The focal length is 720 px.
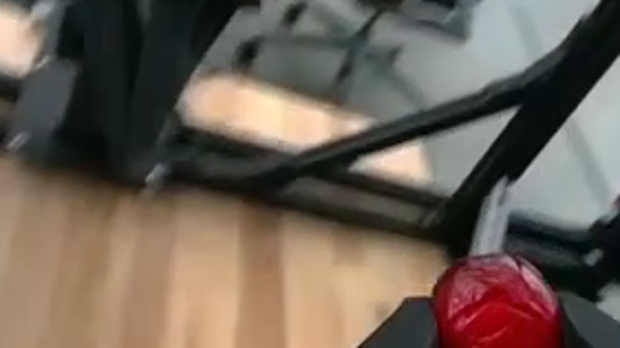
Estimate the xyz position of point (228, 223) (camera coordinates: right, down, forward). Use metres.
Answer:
(-0.072, 0.046, 0.681)

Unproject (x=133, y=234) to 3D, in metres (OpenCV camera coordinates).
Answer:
(-0.143, 0.052, 0.631)

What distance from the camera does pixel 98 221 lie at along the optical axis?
627mm

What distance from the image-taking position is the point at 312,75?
7.957 feet

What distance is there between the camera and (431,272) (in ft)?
2.43

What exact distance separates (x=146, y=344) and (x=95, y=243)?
0.331 feet

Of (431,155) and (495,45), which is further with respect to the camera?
(495,45)

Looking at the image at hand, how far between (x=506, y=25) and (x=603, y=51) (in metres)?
3.17

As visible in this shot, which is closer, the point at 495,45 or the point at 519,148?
the point at 519,148

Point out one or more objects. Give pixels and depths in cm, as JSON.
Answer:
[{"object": "small red fruit", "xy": [499, 340], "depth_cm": 9.5}]

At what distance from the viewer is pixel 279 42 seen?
248.9 centimetres

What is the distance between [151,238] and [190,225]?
4.0 cm

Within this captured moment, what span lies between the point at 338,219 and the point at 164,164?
17.8cm

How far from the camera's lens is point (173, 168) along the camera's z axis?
0.68 metres

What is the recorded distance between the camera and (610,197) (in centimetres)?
286.8

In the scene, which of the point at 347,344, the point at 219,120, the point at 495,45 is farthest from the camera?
the point at 495,45

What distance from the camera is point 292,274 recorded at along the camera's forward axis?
0.67m

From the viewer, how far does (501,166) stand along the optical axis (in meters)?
0.69
